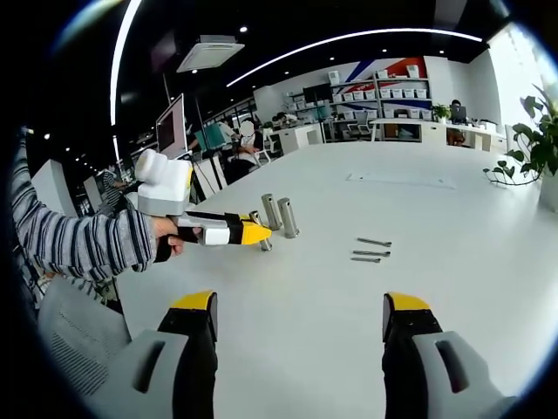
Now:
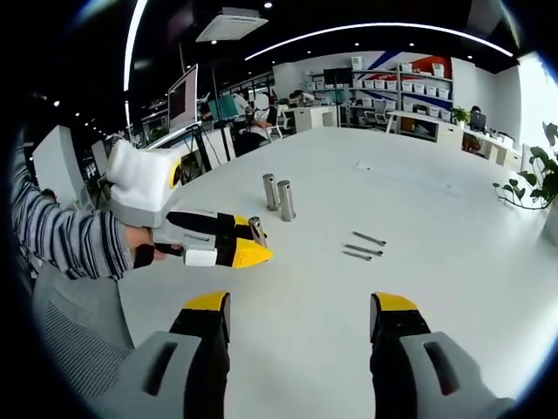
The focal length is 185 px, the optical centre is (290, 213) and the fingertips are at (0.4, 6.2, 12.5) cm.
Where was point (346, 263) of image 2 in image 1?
[354, 268]
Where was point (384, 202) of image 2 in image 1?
[382, 207]
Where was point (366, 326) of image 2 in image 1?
[379, 326]
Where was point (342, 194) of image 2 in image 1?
[340, 205]
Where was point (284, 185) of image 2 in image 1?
[285, 202]
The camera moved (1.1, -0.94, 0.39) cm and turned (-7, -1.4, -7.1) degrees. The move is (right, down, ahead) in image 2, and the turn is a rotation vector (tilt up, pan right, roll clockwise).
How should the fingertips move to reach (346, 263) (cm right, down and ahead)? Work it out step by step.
In image 1: (354, 268)
Lens distortion: too large to triangulate
Depth ≈ 21.5 cm
Right of the camera ≈ 6.9 cm
Down from the camera ≈ 6.1 cm
Offset = (right, down, depth) − fingertips = (6.9, 6.1, 21.5) − (0.4, 6.2, 12.5) = (6.5, -0.1, 9.0) cm
Would the fingertips close on that exact spot? no
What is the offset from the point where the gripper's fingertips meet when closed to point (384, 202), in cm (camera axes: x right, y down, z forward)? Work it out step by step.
In image 1: (382, 207)
Lens distortion: small
Corrected for the turn = (382, 207) rotated by (7, 1.4, 7.1) degrees = (390, 196)
Shift in x = 390 − 384 = 6 px, too small to triangulate
Depth ≈ 31.0 cm
Right of the camera ≈ 17.4 cm
Down from the camera ≈ -2.0 cm
Offset = (right, down, depth) − fingertips = (17.4, -2.0, 31.0) − (0.4, 6.2, 12.5) = (17.0, -8.2, 18.5) cm
Would the fingertips close on that exact spot? no
